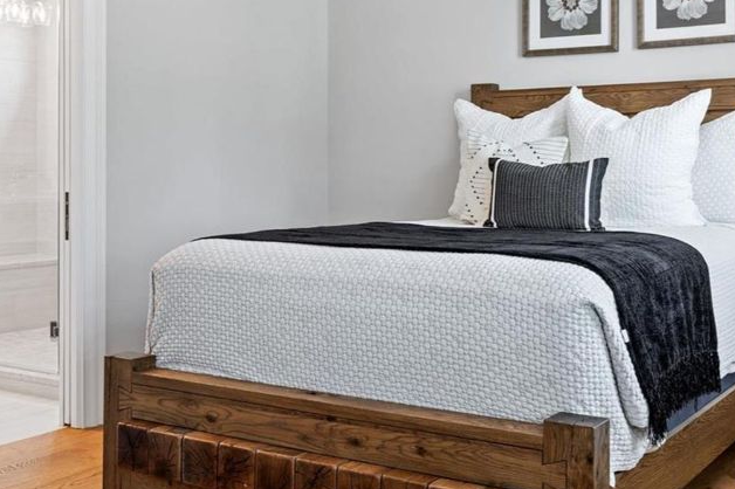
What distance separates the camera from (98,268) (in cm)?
395

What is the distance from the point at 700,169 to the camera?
3453 millimetres

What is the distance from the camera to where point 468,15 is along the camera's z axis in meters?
4.52

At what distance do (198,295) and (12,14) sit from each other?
10.6ft

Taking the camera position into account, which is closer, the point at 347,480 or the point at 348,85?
the point at 347,480

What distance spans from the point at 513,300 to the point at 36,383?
3.33 metres

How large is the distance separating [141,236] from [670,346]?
2587 mm

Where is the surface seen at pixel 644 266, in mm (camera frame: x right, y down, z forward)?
(703, 58, 2261)

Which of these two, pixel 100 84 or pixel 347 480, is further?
pixel 100 84

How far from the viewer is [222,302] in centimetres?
260

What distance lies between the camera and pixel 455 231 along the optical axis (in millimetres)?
3122

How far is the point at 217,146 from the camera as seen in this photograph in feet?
14.6

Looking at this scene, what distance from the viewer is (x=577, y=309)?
197 cm

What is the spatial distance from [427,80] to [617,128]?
1414 millimetres

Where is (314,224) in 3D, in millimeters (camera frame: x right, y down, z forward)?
(-278, -114, 5006)

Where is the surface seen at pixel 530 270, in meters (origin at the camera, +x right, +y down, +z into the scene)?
(0.38, 0.06, 2.08)

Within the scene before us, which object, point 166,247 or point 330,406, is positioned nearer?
point 330,406

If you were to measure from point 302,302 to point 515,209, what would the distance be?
1192mm

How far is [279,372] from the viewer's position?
8.12ft

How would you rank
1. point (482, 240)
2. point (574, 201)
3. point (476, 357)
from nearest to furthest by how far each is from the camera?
1. point (476, 357)
2. point (482, 240)
3. point (574, 201)

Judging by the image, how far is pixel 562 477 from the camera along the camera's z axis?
191 centimetres

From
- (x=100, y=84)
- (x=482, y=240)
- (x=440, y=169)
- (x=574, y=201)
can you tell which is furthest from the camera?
(x=440, y=169)

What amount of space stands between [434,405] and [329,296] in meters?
0.40
